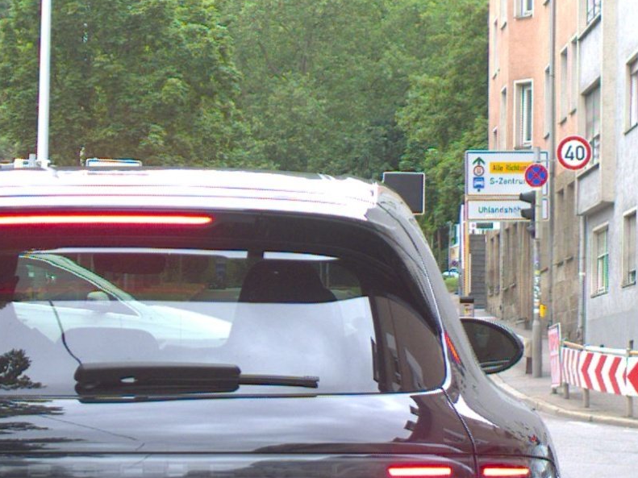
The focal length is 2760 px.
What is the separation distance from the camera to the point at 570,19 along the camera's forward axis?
62.6m

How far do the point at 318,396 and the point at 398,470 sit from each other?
0.20 meters

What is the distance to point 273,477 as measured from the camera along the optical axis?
4978 mm

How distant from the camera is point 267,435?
4.88 meters

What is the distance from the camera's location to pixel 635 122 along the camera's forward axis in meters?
50.4

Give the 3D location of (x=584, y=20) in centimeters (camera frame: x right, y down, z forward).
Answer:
(574, -469, 6011)

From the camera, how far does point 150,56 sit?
61677 millimetres

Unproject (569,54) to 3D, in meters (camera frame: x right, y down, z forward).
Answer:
(5.67, -4.13, 62.67)

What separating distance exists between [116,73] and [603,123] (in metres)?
13.1

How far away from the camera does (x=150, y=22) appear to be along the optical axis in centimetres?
6119

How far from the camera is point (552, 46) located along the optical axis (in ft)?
212

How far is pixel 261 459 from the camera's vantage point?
191 inches

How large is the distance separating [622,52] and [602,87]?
90.2 inches

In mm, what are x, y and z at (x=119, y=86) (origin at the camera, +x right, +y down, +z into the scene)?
(-4441, -3376, 61523)

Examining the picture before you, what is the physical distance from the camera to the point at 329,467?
4891mm
